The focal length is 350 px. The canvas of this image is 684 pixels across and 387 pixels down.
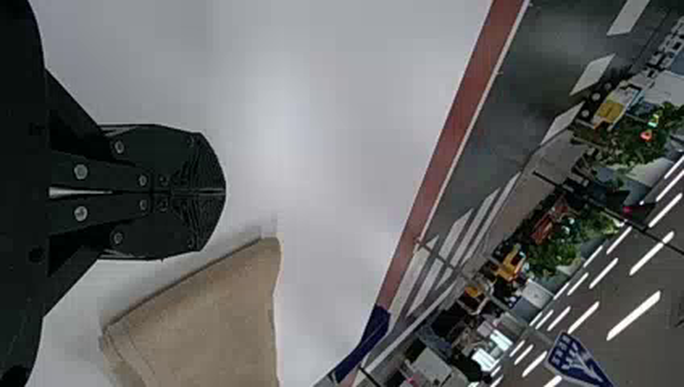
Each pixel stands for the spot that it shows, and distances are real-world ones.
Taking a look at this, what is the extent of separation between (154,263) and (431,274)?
523.8 centimetres

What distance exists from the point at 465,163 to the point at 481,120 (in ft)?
1.61

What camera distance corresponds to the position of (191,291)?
308mm

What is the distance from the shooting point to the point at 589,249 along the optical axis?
29.999 ft

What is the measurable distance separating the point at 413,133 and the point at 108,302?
1.328 ft

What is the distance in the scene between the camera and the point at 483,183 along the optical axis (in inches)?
170.91

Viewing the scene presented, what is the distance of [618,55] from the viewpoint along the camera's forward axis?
631.8 cm

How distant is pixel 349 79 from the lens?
0.34m

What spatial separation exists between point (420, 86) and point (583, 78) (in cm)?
619.3

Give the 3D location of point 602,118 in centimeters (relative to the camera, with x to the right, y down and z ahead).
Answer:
(505.7, -142.9, 671.9)

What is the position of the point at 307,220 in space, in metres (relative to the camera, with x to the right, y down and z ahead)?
(-0.042, 0.034, 0.422)

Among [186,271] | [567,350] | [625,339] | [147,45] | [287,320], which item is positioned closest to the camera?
[147,45]

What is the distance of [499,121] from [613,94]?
5.05m

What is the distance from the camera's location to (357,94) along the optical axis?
36.0 centimetres

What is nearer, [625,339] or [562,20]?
[562,20]

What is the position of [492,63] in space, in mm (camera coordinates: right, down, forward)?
(1155, -985, 2664)

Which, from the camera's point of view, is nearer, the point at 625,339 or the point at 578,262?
the point at 625,339

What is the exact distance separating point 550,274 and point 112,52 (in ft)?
35.95

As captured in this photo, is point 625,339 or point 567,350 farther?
point 625,339

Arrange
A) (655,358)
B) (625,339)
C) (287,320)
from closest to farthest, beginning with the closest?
(287,320) < (655,358) < (625,339)

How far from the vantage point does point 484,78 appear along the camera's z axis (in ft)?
8.89

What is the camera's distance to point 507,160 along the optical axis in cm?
462.5

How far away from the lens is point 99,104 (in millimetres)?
197
